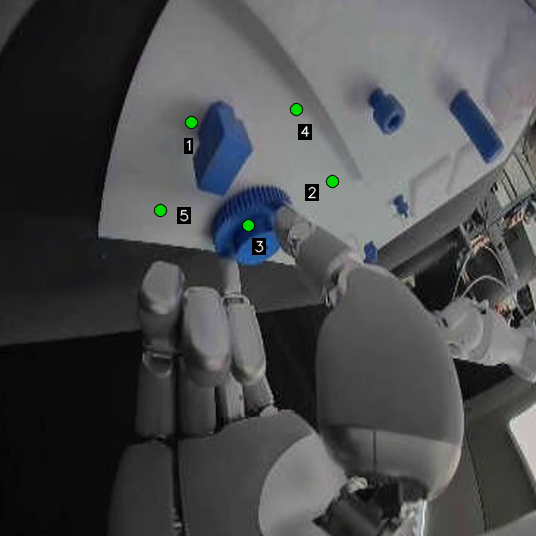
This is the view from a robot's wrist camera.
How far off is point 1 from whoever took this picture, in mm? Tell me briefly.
Close to 73 mm.
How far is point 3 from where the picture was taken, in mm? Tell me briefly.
Depth: 123 mm.
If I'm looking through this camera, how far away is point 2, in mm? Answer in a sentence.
The depth is 140 mm.
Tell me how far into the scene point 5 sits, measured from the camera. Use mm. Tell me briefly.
Around 104 mm.
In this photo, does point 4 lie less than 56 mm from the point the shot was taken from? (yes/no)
No
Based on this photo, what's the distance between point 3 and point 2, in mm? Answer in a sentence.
The distance is about 69 mm.
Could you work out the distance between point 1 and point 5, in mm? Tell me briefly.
Straight line: 48 mm.
